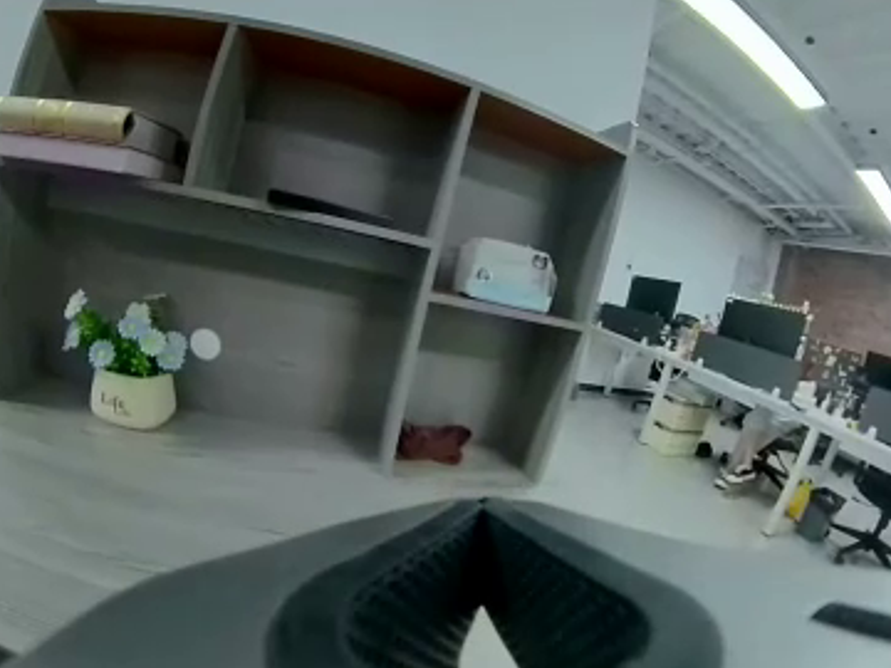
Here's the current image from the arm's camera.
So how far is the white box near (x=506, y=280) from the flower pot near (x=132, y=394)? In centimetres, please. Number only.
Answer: 53.9
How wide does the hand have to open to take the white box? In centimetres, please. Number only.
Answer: 9.3
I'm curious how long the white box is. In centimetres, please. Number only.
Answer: 14.8
